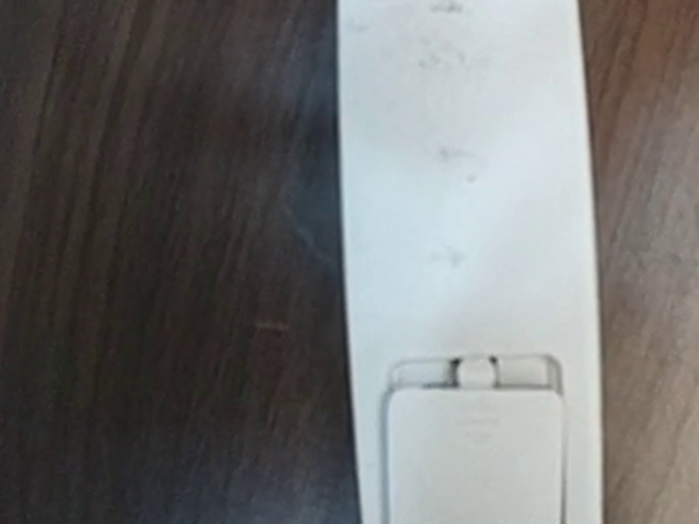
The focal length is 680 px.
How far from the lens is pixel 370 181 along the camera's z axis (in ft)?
0.32

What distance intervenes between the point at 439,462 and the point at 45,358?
86mm

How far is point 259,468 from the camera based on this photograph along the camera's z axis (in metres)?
0.12

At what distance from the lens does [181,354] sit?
124mm

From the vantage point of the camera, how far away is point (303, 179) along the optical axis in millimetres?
119

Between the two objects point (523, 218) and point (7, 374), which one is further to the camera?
point (7, 374)

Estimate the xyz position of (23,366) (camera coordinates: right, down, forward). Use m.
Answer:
(-0.069, 0.021, 0.133)

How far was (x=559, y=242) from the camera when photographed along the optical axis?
0.294ft

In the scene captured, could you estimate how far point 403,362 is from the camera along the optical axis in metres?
0.09

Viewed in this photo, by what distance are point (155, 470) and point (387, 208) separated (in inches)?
2.78

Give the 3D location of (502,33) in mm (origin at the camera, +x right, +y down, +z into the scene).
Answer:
(21, -33, 92)

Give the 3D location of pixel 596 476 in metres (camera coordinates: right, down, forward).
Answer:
(0.034, 0.030, 0.088)

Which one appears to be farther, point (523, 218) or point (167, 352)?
point (167, 352)

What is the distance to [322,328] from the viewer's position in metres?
0.12

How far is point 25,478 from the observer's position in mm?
133

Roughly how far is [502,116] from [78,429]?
0.330 ft

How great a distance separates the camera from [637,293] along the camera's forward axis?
106 mm

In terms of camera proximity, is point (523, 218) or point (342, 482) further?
point (342, 482)

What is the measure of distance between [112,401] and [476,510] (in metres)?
0.07

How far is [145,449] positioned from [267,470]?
0.083ft

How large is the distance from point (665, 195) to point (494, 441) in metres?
0.05
